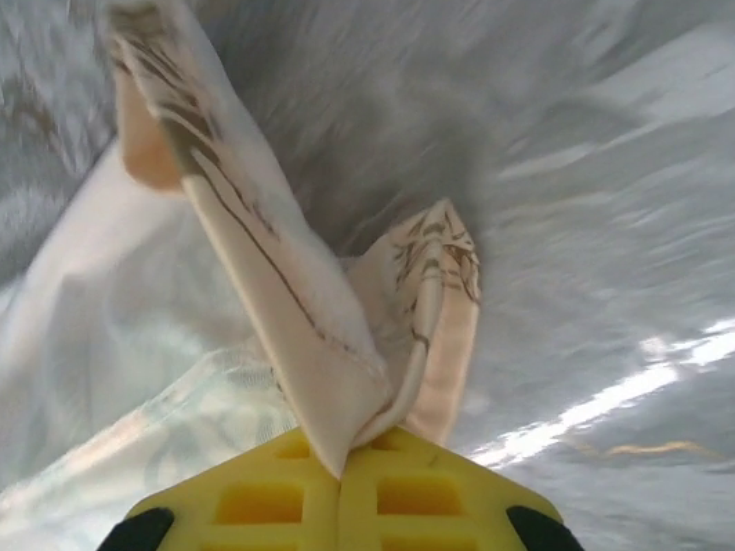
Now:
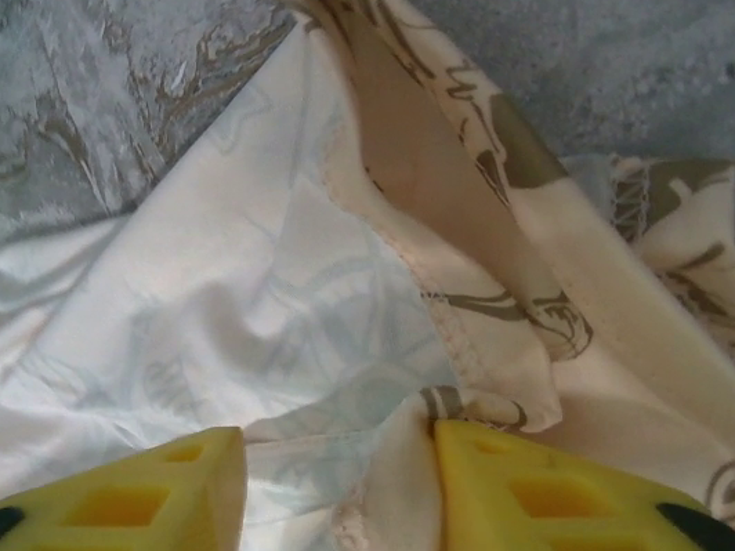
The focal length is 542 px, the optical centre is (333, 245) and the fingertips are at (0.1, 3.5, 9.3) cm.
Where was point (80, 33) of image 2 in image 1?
[46, 12]
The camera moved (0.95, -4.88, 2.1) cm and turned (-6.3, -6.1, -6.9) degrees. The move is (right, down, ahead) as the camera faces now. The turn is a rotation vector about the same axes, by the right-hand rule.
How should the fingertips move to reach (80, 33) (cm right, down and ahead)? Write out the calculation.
Match in image 1: (46, 12)
Lens distortion: small
Without the rotation = (46, 12) rotated by (6.3, 6.1, 6.9) degrees = (135, -80)
Parallax in y = -80 - 33 = -113 px
Pixels from centre = -80 - 245 = -325 px
Depth = (focal length * move down - pixels from centre * move ahead) / parallax = (542 * (-4.88) - (-325) * 2.1) / (-113) = (-2644.96 - (-682.5)) / (-113) = -1962.46 / (-113) = 17.4 cm
Right of the camera = (x - centre x) * depth / focal length = (80 - 333) * 17.4 / 542 = -8.1 cm
Down from the camera = (y - centre y) * depth / focal length = (33 - 245) * 17.4 / 542 = -6.8 cm
From the fingertips = (right, down, depth) - fingertips = (-8.1, -6.8, 17.4) - (0.1, 3.5, 9.3) = (-8.2, -10.3, 8.1) cm
Would closing now pinch that exact spot? no
